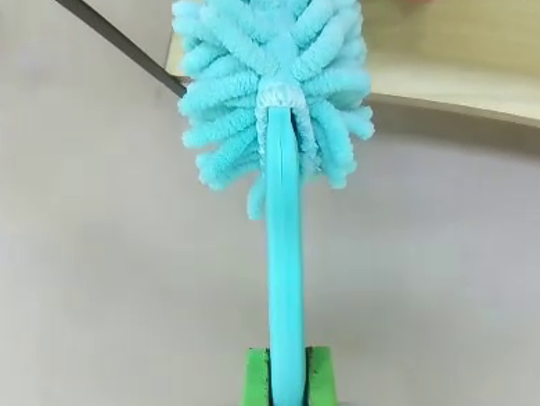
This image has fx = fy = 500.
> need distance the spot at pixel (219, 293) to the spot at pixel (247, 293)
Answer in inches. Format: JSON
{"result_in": 1.0}
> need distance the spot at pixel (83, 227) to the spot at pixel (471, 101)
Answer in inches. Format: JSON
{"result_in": 14.7}
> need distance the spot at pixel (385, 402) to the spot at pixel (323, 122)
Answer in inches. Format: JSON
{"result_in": 13.4}
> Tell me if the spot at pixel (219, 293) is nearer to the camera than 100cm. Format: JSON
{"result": true}
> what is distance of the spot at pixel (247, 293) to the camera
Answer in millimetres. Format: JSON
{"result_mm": 434}
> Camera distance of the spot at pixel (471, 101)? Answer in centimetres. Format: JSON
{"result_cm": 25.3}
